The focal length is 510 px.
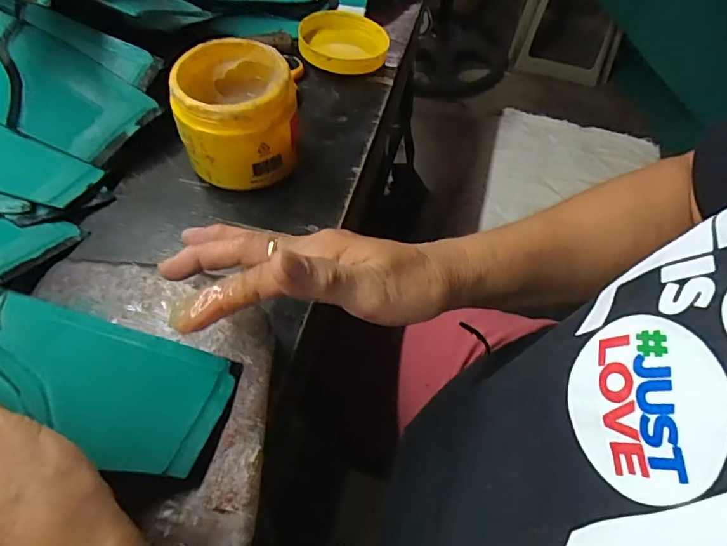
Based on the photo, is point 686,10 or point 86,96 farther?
point 686,10

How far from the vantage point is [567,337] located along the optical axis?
0.799 feet

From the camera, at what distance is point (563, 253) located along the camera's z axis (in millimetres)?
306

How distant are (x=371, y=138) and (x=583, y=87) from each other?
1.460 metres

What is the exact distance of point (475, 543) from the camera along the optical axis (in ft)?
0.837

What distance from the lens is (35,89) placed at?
0.417m

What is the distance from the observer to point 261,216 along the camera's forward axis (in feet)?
1.357

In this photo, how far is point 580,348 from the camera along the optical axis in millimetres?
228

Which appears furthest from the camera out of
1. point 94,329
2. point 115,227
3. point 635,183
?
point 115,227

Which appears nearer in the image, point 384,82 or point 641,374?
point 641,374

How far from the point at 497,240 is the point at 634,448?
0.140m

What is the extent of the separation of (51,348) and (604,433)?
275 millimetres

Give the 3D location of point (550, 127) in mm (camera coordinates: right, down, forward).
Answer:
(303, -236, 823)

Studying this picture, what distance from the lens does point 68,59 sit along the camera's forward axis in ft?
1.400

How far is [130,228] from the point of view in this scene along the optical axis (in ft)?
1.335

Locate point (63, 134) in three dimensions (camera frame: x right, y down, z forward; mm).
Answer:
(-243, -113, 413)

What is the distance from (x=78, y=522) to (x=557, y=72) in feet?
6.011

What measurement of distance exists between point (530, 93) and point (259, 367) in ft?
5.304

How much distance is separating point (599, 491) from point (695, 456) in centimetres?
4.3

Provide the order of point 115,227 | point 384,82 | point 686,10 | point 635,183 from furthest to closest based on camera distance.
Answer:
point 686,10, point 384,82, point 115,227, point 635,183

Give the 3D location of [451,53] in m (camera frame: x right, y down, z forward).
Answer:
(0.300, -0.750, 1.734)

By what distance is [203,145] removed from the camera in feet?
1.271

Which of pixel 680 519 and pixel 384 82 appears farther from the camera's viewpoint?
pixel 384 82
